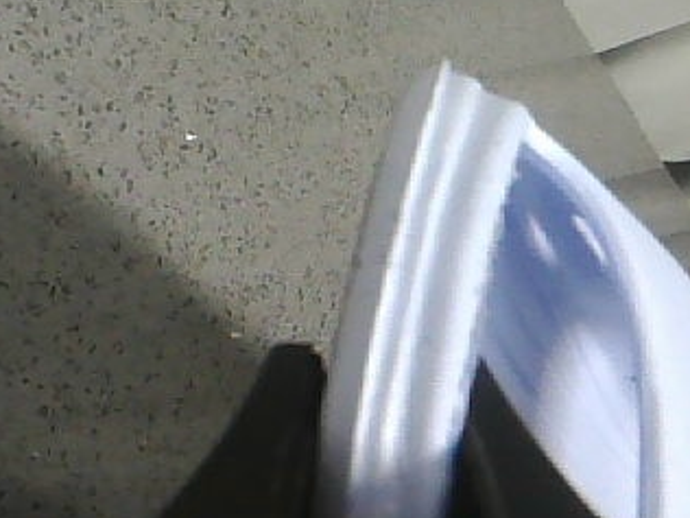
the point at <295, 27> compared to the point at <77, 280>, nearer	point at <77, 280>
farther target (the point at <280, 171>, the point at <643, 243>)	point at <280, 171>
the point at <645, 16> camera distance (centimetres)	75
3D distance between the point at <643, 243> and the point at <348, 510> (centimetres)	7
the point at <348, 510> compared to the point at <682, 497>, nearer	point at <348, 510>
